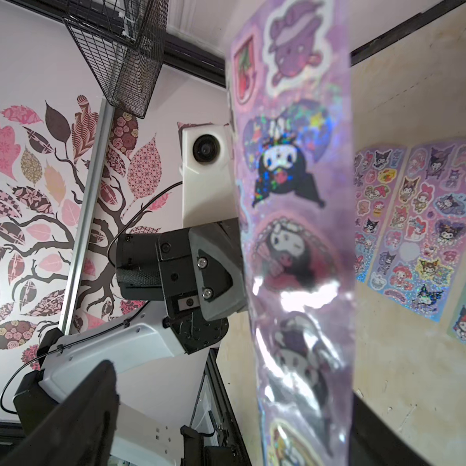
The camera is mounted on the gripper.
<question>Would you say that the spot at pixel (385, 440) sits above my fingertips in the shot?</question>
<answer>no</answer>
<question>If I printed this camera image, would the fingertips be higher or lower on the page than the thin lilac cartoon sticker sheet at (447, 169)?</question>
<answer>lower</answer>
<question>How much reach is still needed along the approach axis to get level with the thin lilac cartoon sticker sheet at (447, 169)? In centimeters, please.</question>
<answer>20.6</answer>
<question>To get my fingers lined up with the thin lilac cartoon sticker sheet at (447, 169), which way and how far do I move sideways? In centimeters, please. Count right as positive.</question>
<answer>24.6</answer>
